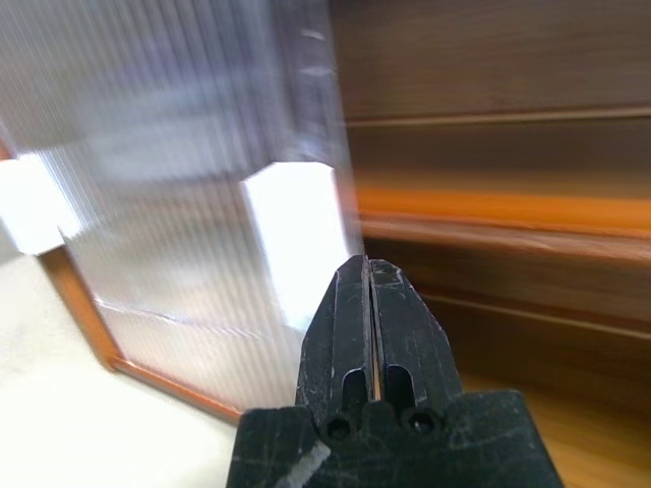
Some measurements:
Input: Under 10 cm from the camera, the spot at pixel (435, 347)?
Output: yes
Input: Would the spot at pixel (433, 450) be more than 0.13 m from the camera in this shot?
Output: no
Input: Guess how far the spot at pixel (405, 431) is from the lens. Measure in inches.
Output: 2.4 in
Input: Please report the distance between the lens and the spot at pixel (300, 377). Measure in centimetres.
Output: 7.4 cm
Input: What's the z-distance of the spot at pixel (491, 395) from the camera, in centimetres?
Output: 6.5 cm
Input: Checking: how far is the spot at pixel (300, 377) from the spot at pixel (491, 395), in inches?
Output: 1.3 in
